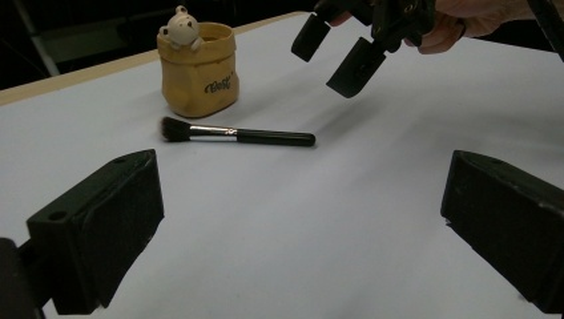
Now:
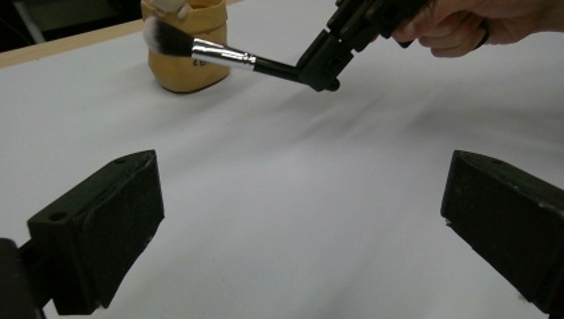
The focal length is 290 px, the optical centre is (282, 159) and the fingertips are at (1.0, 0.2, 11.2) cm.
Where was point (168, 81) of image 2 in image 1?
[180, 107]
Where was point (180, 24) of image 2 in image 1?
[193, 55]
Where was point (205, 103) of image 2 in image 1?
[215, 126]
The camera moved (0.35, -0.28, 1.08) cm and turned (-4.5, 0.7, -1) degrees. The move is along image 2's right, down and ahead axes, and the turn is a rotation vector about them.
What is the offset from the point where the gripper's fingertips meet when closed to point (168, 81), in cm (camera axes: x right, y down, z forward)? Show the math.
Match in image 1: (180, 107)
Lens distortion: small
With the camera's turn undone = (180, 107) rotated by (4.5, -0.7, 1) degrees = (175, 81)
Parallax in x = 175 − 168 = 7 px, too small to triangulate
Depth ≈ 28.2 cm
Right of the camera ≈ -11.2 cm
Down from the camera ≈ -7.7 cm
Offset = (right, down, depth) − fingertips = (-11.2, -7.7, 28.2) − (1.0, 0.2, 11.2) = (-12.2, -7.9, 17.0) cm
Between the fingers? no
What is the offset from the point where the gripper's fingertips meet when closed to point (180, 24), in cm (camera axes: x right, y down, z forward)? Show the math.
Match in image 1: (193, 55)
Lens distortion: small
With the camera's turn undone = (193, 55) rotated by (4.5, -0.7, 1) degrees = (188, 26)
Parallax in x = 188 − 180 = 8 px, too small to triangulate
Depth ≈ 24.8 cm
Right of the camera ≈ -8.8 cm
Down from the camera ≈ -11.7 cm
Offset = (right, down, depth) − fingertips = (-8.8, -11.7, 24.8) − (1.0, 0.2, 11.2) = (-9.8, -11.9, 13.6) cm
Between the fingers? no
